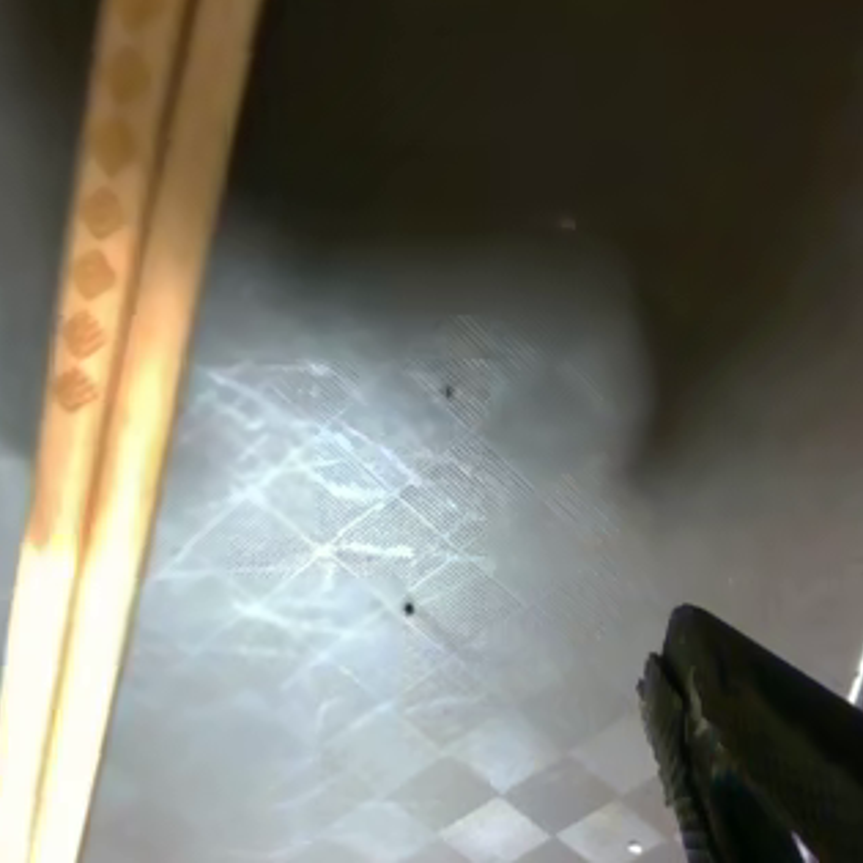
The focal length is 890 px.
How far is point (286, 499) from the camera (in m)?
0.11
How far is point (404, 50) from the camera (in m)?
0.09
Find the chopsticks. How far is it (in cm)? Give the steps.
Position in the image: (124, 289)
Edges: (53, 353), (182, 380)
Size in pixels = sqrt((182 - 53)^2 + (380 - 353)^2) = 132 px
Actual size ≈ 1.5 cm
Depth = focal length * actual size / size in pixels = 890 * 1.5 / 132 = 10.1 cm
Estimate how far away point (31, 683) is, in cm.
12.5
